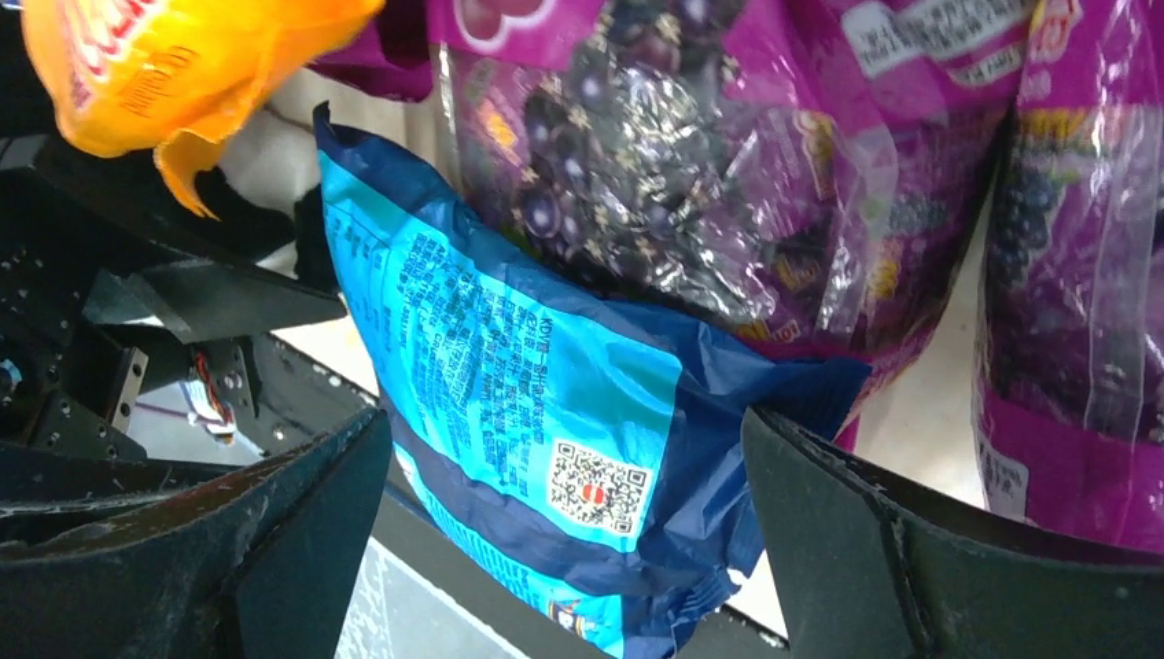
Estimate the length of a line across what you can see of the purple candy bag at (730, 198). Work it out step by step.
True span: about 12.1 cm
Endpoints: (466, 198), (982, 198)
Span in the image = 982 - 466 = 516 px
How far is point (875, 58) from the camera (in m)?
0.102
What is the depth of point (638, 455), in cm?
14.8
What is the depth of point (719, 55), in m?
0.107
